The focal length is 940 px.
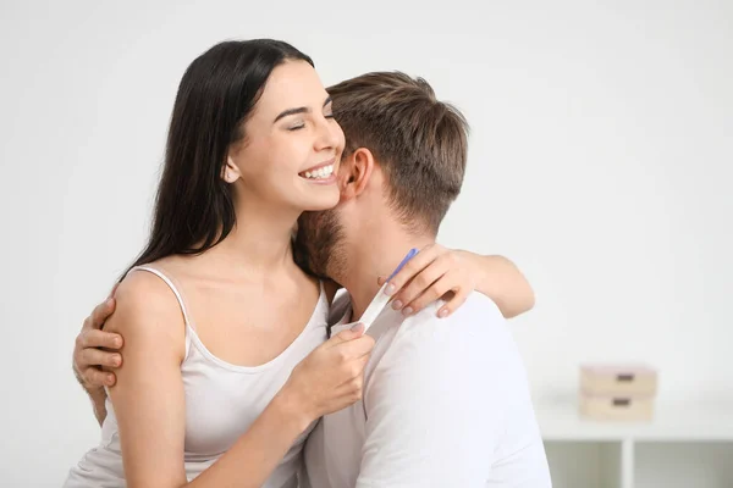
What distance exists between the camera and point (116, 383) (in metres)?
1.63

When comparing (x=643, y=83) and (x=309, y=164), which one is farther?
(x=643, y=83)

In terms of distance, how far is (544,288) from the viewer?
12.1ft

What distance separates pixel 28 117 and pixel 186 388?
2244 mm

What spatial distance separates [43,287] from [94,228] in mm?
300

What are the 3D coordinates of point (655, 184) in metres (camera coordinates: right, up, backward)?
(1.13, 0.23, -3.69)

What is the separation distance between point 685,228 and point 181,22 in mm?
2118

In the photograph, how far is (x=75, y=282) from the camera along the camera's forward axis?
3.63 m

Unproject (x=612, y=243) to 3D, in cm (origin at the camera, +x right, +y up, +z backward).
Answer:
(97, 0, -370)

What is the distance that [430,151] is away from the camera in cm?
184

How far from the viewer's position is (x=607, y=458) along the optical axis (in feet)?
12.1

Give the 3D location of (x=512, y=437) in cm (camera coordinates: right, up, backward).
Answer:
(26, -34, -166)

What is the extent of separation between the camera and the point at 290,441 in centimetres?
152

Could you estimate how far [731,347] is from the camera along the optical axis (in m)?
3.78

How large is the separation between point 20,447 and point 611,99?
2.67m

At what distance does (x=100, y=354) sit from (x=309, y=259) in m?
0.50

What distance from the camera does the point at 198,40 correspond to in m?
3.60

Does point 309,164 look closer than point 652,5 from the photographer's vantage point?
Yes

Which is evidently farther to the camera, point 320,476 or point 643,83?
point 643,83

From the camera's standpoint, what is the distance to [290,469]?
6.38ft

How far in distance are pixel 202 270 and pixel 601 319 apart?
2.33 meters
